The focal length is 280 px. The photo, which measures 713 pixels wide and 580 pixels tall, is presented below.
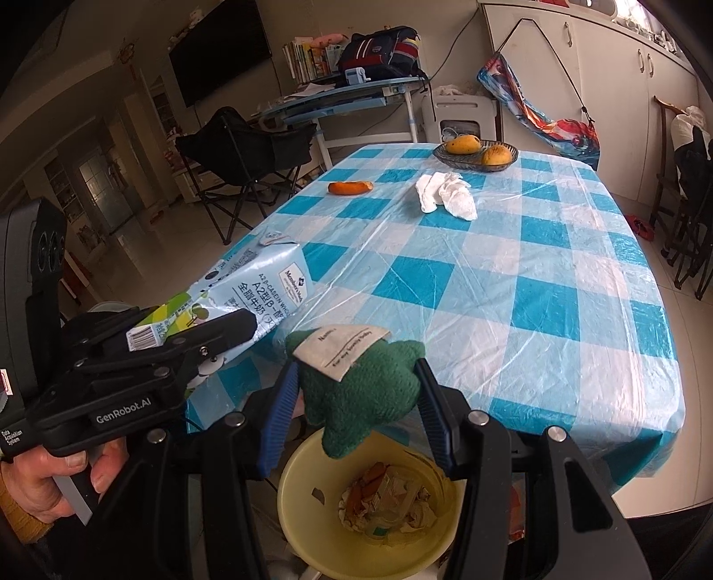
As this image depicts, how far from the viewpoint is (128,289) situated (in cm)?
156.9

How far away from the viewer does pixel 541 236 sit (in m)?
0.222

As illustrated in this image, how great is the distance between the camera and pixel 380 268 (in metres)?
0.239

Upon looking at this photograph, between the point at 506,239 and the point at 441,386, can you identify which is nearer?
the point at 441,386

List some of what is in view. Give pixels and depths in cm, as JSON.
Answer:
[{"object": "yellow bin", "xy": [311, 486], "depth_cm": 31.5}, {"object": "orange peel", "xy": [350, 188], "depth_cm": 36.4}, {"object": "white label", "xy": [342, 350], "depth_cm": 11.1}, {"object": "folding chair", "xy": [240, 156], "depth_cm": 88.3}, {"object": "blue-and-white checked plastic cover", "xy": [512, 277], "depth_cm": 19.4}, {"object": "crumpled white tissue", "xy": [445, 193], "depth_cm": 29.5}]

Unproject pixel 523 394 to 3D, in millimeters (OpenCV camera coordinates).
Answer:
(94, 53, 127)

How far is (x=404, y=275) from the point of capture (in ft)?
0.739

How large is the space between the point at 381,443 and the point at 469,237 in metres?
0.319

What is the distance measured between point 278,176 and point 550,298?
5.165ft

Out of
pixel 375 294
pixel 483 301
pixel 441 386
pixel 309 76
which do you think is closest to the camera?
pixel 441 386

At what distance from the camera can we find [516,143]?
94.9cm

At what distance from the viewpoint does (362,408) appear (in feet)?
0.317

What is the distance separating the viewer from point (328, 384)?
10.3cm

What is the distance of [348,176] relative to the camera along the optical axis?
1.414 feet

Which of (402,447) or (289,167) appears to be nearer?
(402,447)

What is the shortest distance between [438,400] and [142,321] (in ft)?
0.583

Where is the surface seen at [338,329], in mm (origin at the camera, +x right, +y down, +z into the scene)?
(-8, 13, 121)

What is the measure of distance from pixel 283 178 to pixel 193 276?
29.57 inches
